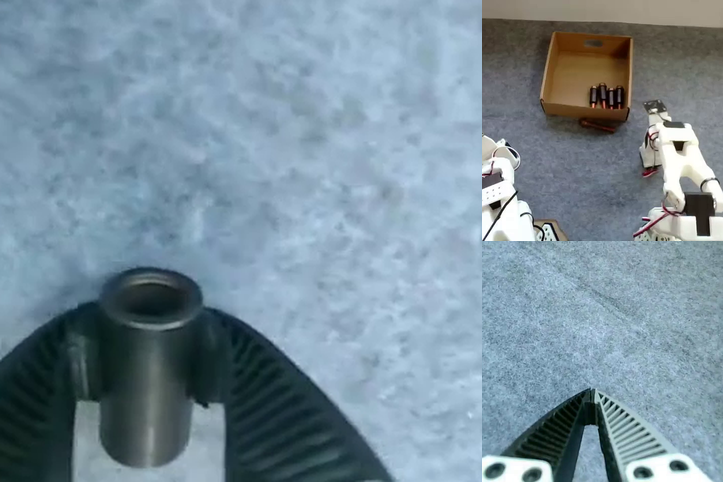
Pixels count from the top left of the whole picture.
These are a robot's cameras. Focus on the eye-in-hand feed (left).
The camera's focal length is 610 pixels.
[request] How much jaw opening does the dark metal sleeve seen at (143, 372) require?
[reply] approx. 1.7 centimeters
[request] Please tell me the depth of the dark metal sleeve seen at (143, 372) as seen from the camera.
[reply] approx. 10.8 centimeters
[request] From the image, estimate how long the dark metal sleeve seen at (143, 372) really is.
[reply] approx. 3.8 centimeters
